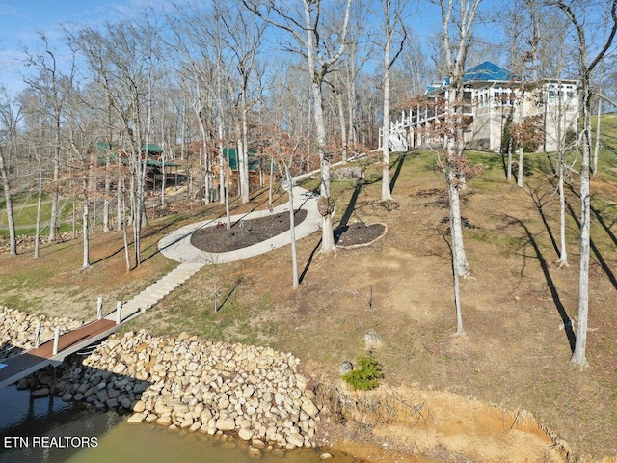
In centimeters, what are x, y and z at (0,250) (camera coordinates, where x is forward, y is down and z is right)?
(2811, 143, -2350)

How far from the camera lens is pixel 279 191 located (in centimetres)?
3053

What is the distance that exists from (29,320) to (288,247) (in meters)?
11.8

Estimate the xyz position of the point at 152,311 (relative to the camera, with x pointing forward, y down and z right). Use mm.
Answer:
(15227, 3287, -6434)

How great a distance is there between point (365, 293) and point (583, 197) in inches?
292

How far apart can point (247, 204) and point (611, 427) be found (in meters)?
24.4

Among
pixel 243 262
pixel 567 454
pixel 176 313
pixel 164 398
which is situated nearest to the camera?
pixel 567 454

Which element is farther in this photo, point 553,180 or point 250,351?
point 553,180

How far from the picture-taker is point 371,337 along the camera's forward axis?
458 inches

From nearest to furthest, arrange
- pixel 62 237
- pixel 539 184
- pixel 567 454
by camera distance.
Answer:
pixel 567 454, pixel 539 184, pixel 62 237

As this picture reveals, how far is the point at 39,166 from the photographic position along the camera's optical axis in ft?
81.5

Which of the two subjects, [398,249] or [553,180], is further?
[553,180]

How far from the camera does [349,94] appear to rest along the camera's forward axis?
34.0 meters

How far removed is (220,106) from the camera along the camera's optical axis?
2756 cm

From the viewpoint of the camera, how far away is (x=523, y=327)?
37.8 feet

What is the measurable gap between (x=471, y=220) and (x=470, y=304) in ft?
25.2

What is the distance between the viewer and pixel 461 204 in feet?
69.9

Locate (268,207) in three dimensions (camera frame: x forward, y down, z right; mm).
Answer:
(26750, -1715, -2905)

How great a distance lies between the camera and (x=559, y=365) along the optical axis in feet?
33.0

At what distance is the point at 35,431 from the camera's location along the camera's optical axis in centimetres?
1040

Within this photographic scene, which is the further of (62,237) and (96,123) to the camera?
(62,237)

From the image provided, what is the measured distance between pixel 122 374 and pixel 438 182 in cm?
2149

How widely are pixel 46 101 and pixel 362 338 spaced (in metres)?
24.1
